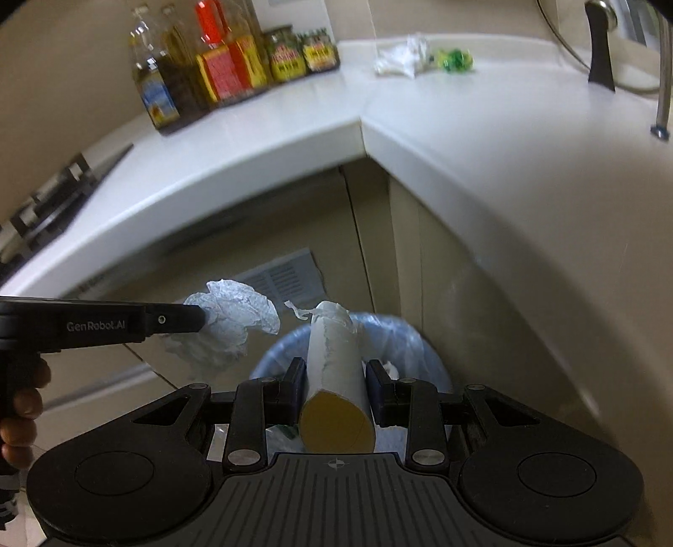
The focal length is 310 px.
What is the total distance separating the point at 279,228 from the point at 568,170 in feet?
0.914

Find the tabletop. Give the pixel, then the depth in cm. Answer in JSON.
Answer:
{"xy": [483, 139], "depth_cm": 18.4}

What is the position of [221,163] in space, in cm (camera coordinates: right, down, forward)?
(-10.3, -11.5, 25.6)

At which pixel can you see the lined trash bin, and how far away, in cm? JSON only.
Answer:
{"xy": [403, 341], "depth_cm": 38.1}

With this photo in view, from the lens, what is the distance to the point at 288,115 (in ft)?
1.058

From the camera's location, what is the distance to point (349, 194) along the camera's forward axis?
0.333 m

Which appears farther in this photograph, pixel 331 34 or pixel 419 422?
pixel 331 34

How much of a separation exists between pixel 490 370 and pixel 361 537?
24.4 cm

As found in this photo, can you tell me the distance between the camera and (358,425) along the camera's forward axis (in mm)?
104

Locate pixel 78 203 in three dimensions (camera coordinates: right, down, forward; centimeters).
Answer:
(-41.5, -14.2, 37.2)

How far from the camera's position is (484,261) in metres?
0.160

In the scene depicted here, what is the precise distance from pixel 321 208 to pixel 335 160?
0.067m

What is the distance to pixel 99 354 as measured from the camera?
36.4 centimetres

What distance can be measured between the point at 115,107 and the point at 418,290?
846 mm

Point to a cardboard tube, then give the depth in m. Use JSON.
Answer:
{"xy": [334, 358], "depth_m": 0.129}

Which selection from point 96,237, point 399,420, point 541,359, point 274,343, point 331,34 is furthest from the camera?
point 331,34

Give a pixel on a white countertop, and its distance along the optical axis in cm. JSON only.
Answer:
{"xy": [261, 139], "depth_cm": 27.5}

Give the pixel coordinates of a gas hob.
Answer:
(55, 197)

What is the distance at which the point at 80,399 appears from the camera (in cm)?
40.9

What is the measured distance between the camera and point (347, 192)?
0.329 m

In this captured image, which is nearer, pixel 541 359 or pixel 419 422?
pixel 419 422

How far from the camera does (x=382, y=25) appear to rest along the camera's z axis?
14.06 inches
